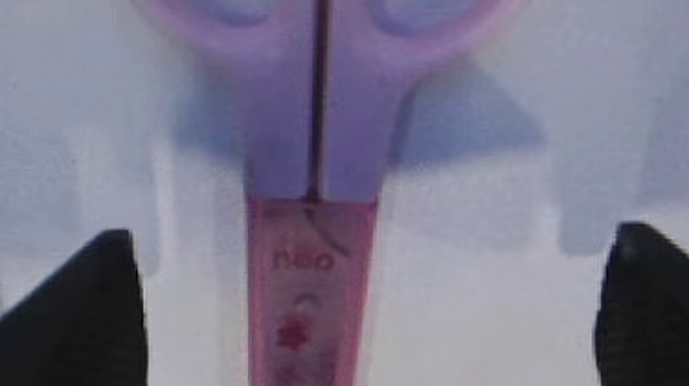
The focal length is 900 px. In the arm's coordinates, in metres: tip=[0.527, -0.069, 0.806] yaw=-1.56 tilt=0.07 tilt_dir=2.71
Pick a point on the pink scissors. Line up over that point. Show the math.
Pink scissors: at (320, 210)
Spot straight below the gripper: (368, 229)
Error right in the picture ≈ -0.007 m
Error up in the picture ≈ 0.003 m
Picture right, in the arm's axes = (cos(yaw), sin(yaw)) = (cos(-1.56), sin(-1.56)) = (0.011, -1.000)
Picture up, in the arm's axes = (-sin(yaw), cos(yaw)) = (1.000, 0.011)
Move = error right * picture right + error up * picture up = -0.007 * (0.011, -1.000) + 0.003 * (1.000, 0.011) = (0.003, 0.007) m
Target = tip + move = (0.527, -0.069) + (0.003, 0.007) = (0.530, -0.062) m
Distance to move = sqrt(0.003^2 + 0.007^2) = 0.008 m
Already lined up (within 0.02 m)? 0.008 < 0.02, so yes
